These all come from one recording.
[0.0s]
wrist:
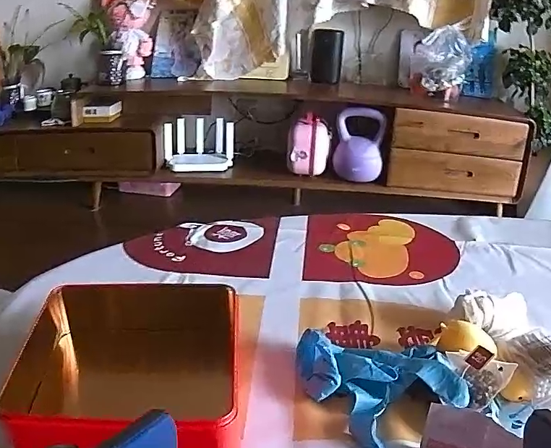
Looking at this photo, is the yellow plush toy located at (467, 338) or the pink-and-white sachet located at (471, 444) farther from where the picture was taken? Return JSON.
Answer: {"result": "yellow plush toy"}
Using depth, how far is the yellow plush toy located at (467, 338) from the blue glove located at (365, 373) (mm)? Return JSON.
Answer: {"result_mm": 105}
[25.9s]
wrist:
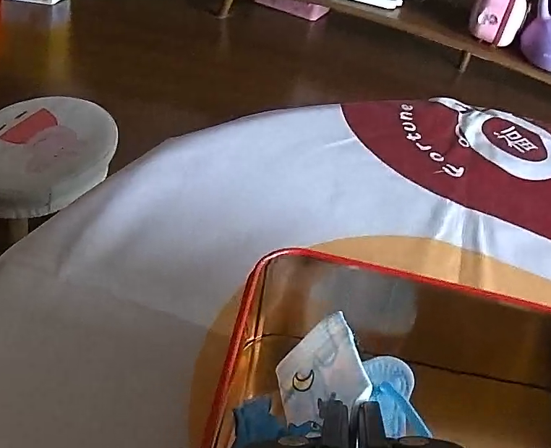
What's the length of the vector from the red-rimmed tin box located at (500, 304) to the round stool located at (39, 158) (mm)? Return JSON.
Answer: {"result_mm": 766}
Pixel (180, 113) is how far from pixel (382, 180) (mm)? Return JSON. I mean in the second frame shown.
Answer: {"result_mm": 1016}
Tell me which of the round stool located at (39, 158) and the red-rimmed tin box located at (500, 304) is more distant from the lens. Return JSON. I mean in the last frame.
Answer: {"result": "round stool"}
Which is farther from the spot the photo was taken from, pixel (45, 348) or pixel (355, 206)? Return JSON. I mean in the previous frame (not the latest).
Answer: {"result": "pixel (355, 206)"}
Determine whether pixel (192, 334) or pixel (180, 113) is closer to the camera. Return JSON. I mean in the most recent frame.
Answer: {"result": "pixel (192, 334)"}
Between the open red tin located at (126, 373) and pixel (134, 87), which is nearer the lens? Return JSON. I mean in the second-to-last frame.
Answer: {"result": "open red tin located at (126, 373)"}
